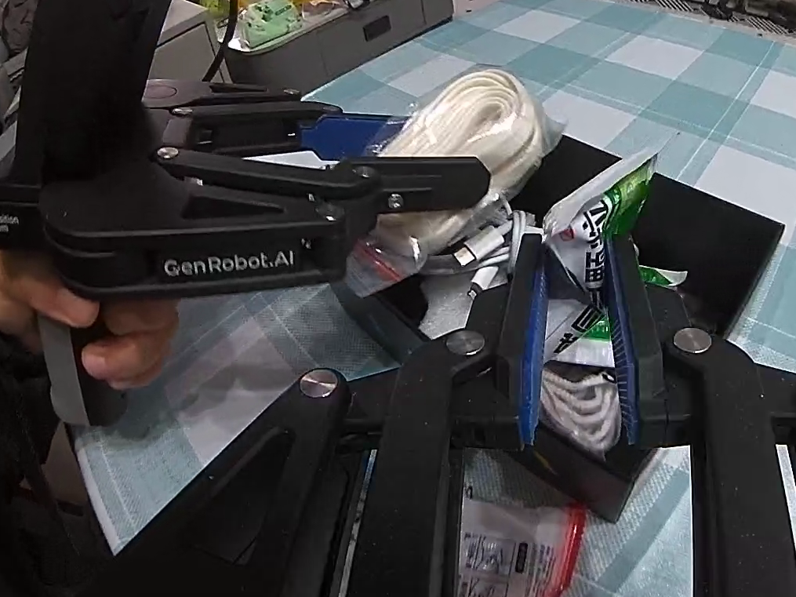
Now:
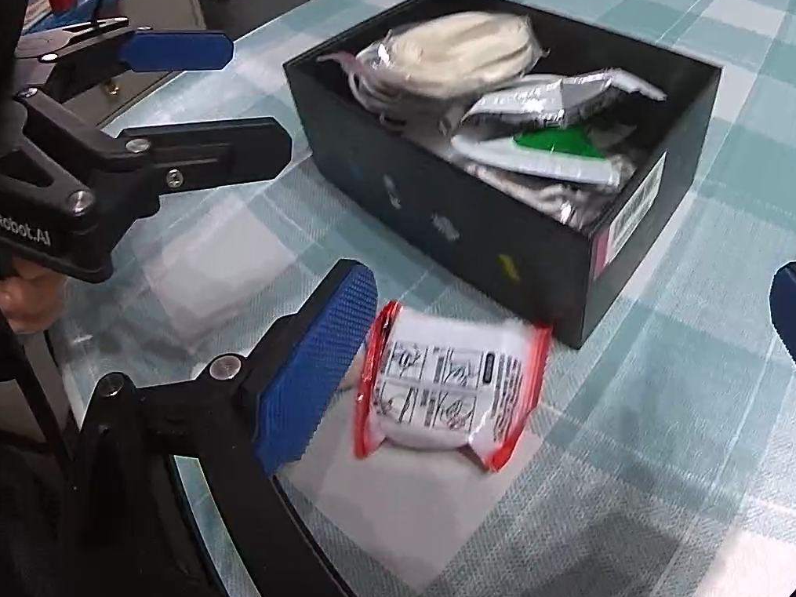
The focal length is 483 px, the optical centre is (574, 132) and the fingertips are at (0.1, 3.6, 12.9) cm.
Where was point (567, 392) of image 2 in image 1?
[601, 563]
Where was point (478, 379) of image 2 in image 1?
[511, 568]
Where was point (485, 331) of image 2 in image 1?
[519, 517]
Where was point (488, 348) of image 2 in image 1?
[522, 537]
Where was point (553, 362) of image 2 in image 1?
[587, 535]
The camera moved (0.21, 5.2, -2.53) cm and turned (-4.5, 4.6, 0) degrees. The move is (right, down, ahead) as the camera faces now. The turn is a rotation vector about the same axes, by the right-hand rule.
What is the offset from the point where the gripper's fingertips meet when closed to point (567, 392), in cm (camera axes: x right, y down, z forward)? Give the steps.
In image 1: (601, 563)
Lens distortion: too large to triangulate
Estimated depth: about 16.5 cm
Right of the camera: about -0.3 cm
Down from the camera: about 9.9 cm
From the fingertips = (right, down, depth) - fingertips = (-0.3, 9.9, 16.5) - (0.1, 3.6, 12.9) = (-0.4, 6.3, 3.6) cm
If I closed now, would that point be between the fingertips? no
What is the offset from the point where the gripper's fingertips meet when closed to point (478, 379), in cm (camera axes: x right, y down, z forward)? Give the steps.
In image 1: (511, 568)
Lens distortion: too large to triangulate
Estimated depth: about 14.3 cm
Right of the camera: about -3.2 cm
Down from the camera: about 8.2 cm
From the fingertips = (right, down, depth) - fingertips = (-3.2, 8.2, 14.3) - (0.1, 3.6, 12.9) = (-3.3, 4.6, 1.4) cm
If I closed now, would that point be between the fingertips? no
